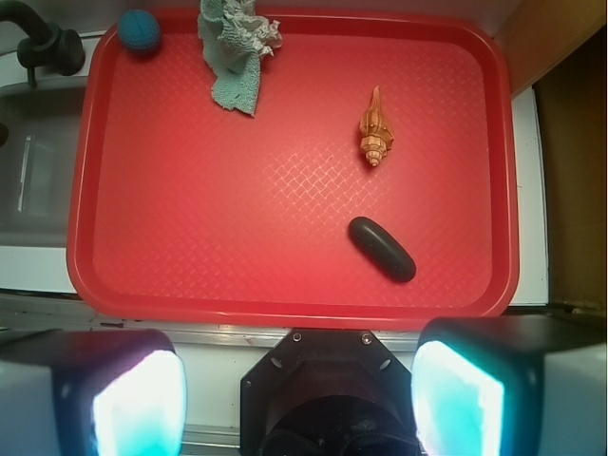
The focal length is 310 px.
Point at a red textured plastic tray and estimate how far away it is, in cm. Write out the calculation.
Location: (284, 313)
Opposite edges: (77, 159), (515, 177)
Size in pixels = sqrt((515 - 77)^2 + (177 - 159)^2) = 438 px
Actual size: about 41.1 cm
Depth = focal length * actual size / size in pixels = 310 * 41.1 / 438 = 29.1 cm
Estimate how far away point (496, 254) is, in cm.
28.1
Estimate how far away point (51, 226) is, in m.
0.308
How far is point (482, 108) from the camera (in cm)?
29.6
